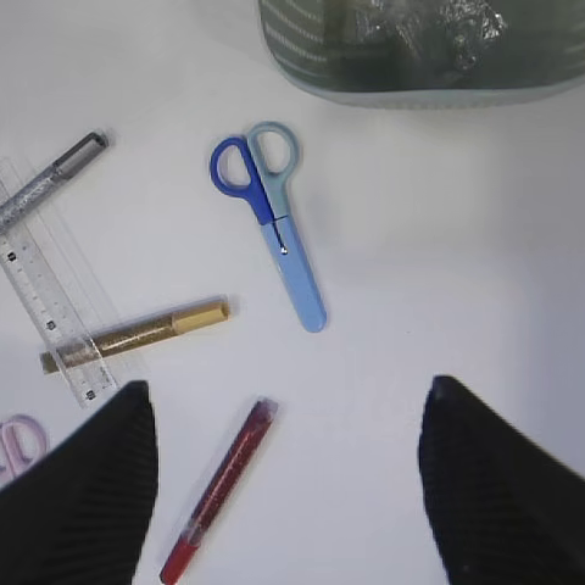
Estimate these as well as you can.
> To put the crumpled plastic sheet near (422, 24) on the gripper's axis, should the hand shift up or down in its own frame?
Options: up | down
up
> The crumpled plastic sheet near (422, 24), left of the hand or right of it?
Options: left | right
right
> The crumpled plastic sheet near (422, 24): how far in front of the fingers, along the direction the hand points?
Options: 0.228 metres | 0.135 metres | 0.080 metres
0.228 metres
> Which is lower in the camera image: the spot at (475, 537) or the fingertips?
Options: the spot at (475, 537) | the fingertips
the spot at (475, 537)
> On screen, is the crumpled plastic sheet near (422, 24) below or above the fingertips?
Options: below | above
above
